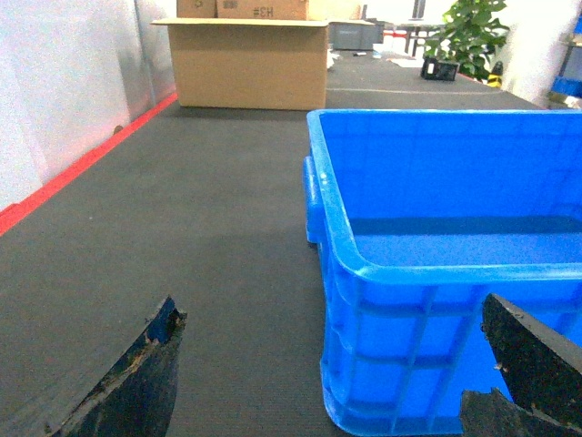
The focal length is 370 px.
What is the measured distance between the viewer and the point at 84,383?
0.071 metres

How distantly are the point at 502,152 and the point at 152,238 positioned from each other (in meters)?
0.503

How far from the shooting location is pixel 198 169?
0.742 metres

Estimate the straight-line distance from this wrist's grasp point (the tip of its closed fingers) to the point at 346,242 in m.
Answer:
0.120

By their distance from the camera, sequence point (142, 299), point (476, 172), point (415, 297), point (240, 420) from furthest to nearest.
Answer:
point (476, 172) → point (142, 299) → point (240, 420) → point (415, 297)

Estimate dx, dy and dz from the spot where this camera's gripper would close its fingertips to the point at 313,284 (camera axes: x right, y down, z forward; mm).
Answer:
(7, 47, 339)

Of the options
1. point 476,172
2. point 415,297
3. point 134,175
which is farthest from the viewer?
point 134,175

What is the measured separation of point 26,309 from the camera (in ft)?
1.316

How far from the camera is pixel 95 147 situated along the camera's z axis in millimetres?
868

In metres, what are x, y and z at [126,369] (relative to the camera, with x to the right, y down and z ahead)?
(-0.037, 0.030, 0.077)

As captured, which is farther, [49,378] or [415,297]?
[49,378]

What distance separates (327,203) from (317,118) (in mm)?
204

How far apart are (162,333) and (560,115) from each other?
557mm

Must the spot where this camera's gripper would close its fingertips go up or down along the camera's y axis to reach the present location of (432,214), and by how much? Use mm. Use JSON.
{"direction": "up", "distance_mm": 40}

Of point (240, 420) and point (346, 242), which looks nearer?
point (346, 242)

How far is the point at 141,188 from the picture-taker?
0.669 meters

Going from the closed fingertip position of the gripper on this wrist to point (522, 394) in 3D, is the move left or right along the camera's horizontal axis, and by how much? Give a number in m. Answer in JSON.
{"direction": "right", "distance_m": 0.045}

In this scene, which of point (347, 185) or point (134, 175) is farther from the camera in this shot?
point (134, 175)

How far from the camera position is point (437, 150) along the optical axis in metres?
0.494

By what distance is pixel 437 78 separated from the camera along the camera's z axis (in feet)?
5.521

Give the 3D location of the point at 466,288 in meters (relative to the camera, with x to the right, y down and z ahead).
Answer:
(0.093, 0.034, 0.203)

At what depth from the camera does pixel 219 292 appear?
426 mm

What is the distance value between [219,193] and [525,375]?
23.83 inches

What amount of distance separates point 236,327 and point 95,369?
1.050 feet

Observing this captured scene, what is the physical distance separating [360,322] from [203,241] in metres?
0.345

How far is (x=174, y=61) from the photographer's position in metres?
1.071

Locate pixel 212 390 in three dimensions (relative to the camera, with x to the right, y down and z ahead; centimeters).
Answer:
(-7.7, 14.4, 32.1)
